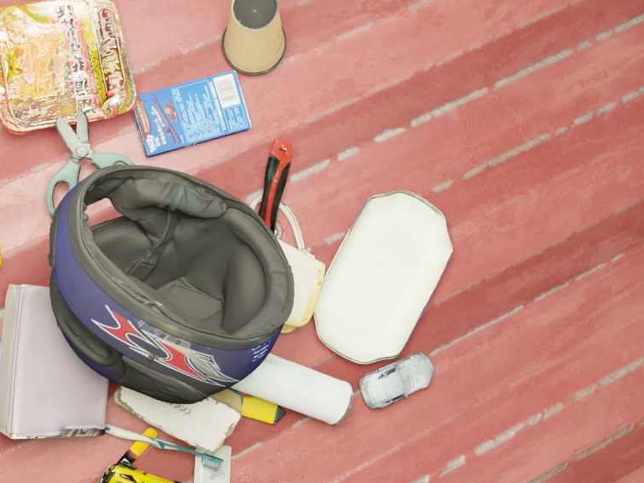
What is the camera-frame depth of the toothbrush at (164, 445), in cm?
109.9
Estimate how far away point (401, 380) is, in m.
1.165
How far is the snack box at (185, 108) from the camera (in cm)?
111.3
